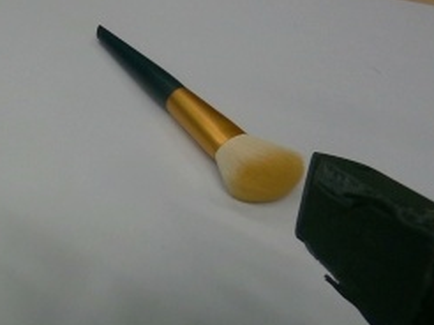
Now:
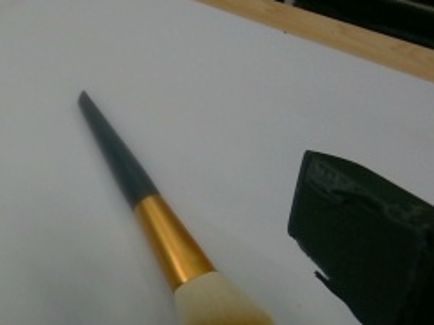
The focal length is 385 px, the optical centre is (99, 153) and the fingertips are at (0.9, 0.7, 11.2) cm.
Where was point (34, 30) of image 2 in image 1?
out of view
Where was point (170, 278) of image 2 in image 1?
[207, 146]
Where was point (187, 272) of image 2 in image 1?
[221, 137]
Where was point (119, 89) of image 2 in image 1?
[131, 24]
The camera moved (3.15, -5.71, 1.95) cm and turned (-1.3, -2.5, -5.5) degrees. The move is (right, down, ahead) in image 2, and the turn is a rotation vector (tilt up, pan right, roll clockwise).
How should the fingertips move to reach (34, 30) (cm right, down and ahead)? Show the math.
Match in image 1: out of view, so can't triangulate
Estimated depth ≈ 32.4 cm
Right of the camera = (x - centre x) × depth / focal length = (34 - 99) × 32.4 / 385 = -5.5 cm
Down from the camera = (y - centre y) × depth / focal length = (30 - 153) × 32.4 / 385 = -10.4 cm
Offset = (right, down, depth) - fingertips = (-5.5, -10.4, 32.4) - (0.9, 0.7, 11.2) = (-6.4, -11.1, 21.2) cm
Between the fingers? no
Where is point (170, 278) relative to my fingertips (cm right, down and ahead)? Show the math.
Match in image 1: (207, 146)
Lens distortion: small
With the camera's turn undone = (207, 146) rotated by (1.3, 2.5, 5.5) degrees = (226, 148)
Parallax in y = 148 - 278 = -130 px
Pixels from centre = 148 - 153 = -5 px
Depth = (focal length × move down - pixels from centre × move ahead) / parallax = (385 × (-5.71) - (-5) × 1.95) / (-130) = (-2198.35 - (-9.75)) / (-130) = -2188.6 / (-130) = 16.8 cm
Right of the camera = (x - centre x) × depth / focal length = (170 - 99) × 16.8 / 385 = 3.1 cm
Down from the camera = (y - centre y) × depth / focal length = (278 - 153) × 16.8 / 385 = 5.5 cm
Offset = (right, down, depth) - fingertips = (3.1, 5.5, 16.8) - (0.9, 0.7, 11.2) = (2.2, 4.8, 5.6) cm
Between the fingers? no
